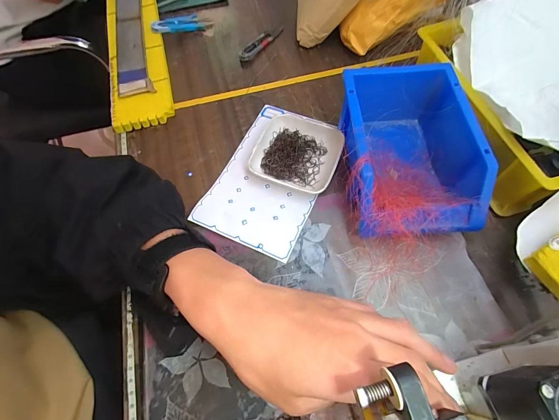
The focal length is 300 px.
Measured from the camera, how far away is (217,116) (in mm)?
416

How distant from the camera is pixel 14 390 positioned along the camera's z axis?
0.266 m

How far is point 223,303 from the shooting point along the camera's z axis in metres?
0.196

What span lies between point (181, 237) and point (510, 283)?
0.318m

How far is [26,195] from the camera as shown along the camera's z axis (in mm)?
239

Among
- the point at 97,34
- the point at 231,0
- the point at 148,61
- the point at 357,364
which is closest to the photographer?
the point at 357,364

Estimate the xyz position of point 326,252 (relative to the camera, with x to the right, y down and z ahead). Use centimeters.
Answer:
(5.0, 4.5, 31.7)

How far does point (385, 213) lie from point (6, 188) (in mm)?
315

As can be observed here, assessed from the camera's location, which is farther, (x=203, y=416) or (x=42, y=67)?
(x=42, y=67)

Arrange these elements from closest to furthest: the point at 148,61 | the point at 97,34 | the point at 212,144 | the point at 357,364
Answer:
the point at 357,364
the point at 212,144
the point at 148,61
the point at 97,34

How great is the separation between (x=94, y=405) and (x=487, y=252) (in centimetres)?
46.2

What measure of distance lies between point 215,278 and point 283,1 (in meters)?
0.537

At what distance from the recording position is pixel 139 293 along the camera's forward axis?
27.2 cm

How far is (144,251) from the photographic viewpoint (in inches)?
9.00

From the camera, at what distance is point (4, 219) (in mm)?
228

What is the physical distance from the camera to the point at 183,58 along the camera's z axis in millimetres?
479

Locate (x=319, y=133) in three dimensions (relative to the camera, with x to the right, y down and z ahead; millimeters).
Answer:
(51, -97, 376)

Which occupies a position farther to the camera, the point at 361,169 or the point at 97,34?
the point at 97,34

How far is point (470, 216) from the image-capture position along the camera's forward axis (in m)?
0.287

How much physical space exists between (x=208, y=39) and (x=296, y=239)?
38.5cm

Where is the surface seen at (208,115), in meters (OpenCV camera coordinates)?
(-0.100, -0.133, 0.420)

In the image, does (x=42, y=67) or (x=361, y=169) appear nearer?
(x=361, y=169)

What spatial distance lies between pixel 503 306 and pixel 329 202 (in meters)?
0.198
